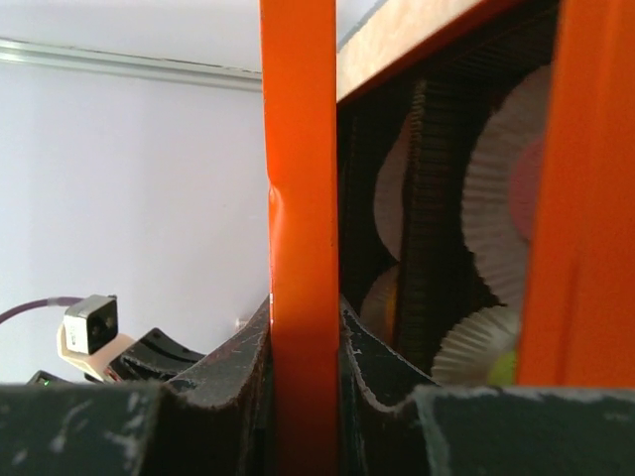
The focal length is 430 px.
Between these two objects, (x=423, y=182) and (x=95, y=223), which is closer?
(x=423, y=182)

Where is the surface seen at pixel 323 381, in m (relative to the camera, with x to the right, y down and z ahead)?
(0.002, 0.033, 0.099)

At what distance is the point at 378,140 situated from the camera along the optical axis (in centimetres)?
31.2

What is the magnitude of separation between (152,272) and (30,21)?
17.06 inches

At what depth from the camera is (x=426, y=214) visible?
21.6 centimetres

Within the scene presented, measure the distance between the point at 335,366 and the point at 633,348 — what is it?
0.095m

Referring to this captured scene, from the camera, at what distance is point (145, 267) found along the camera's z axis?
0.803 metres

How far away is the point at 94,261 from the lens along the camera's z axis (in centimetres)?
78.0

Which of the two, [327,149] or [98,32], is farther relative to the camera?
[98,32]

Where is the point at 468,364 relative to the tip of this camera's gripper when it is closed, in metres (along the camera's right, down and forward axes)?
(0.078, 0.042, 0.063)

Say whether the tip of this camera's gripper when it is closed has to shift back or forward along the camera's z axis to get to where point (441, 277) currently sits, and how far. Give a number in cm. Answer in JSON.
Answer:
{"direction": "forward", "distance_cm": 7.1}

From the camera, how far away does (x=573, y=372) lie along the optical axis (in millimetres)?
118

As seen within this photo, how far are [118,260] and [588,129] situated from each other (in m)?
0.810

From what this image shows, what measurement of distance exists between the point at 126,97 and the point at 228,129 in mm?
183

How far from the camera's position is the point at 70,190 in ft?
2.477

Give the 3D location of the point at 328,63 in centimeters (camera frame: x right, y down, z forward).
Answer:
(0.3, -3.8, 9.3)

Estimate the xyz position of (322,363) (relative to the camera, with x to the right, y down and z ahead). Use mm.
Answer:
(1, 29, 99)

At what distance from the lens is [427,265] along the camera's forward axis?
0.219 metres

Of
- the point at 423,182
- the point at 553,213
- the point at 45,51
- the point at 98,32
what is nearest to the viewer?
the point at 553,213

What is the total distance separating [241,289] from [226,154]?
0.263 meters

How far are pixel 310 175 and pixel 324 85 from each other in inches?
0.77

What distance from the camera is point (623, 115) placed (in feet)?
0.372

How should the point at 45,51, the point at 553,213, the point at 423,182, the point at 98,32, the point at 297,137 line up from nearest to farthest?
1. the point at 297,137
2. the point at 553,213
3. the point at 423,182
4. the point at 98,32
5. the point at 45,51

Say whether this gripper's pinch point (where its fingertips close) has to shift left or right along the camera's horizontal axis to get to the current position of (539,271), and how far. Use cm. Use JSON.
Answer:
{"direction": "right", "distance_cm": 6.5}

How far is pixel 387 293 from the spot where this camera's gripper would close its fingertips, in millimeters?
156

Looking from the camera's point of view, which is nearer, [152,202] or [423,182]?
[423,182]

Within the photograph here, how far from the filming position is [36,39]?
0.687 metres
